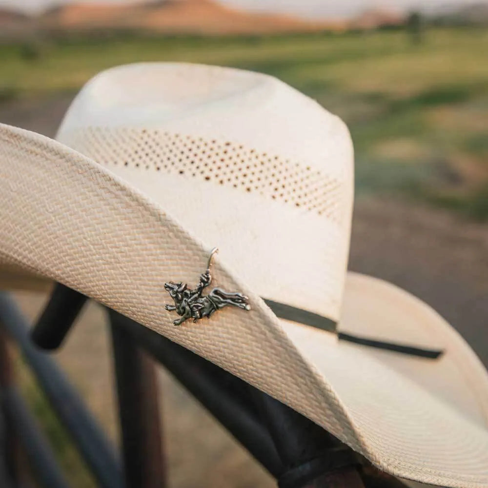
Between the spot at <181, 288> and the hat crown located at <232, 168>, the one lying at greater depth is the hat crown located at <232, 168>.
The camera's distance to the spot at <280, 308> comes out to 19 inches.
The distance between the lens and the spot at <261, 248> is 19 inches.
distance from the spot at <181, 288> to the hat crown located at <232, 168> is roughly 5 inches
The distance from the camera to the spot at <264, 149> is 20 inches.
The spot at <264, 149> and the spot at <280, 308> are 4 inches apart.
